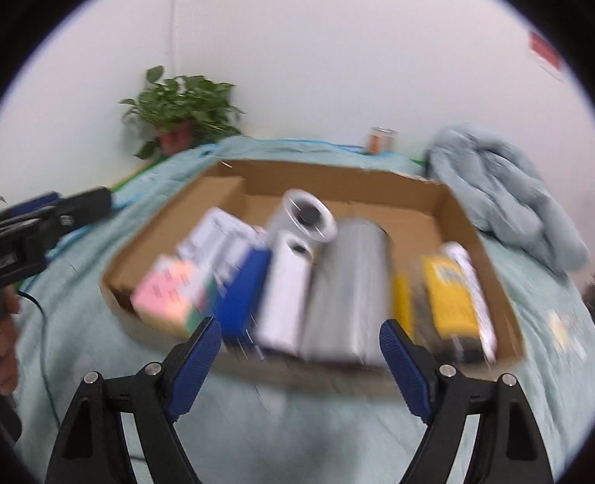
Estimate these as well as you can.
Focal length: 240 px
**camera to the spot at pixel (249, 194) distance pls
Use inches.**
20.3 in.

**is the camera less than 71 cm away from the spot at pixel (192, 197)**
Yes.

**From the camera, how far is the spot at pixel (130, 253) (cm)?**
25.1 cm.

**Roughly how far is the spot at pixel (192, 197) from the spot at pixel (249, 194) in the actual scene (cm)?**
17.0 cm.

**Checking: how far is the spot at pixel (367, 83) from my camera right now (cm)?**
71.6 cm.

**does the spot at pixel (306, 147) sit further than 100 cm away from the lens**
No.

